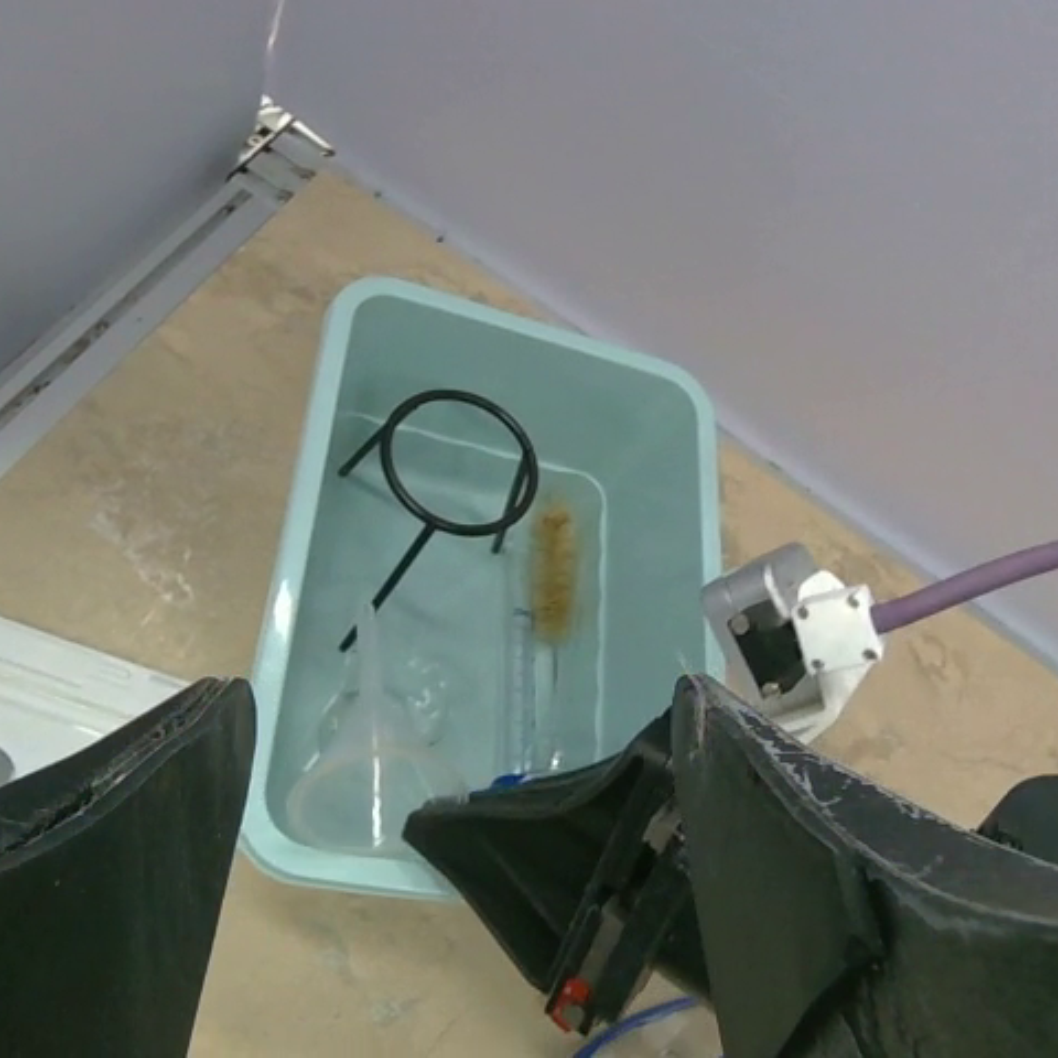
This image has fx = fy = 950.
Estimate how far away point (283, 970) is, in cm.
46.1
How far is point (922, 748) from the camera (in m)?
0.66
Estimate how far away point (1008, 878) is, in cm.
7.3
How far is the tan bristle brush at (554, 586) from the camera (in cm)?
61.8
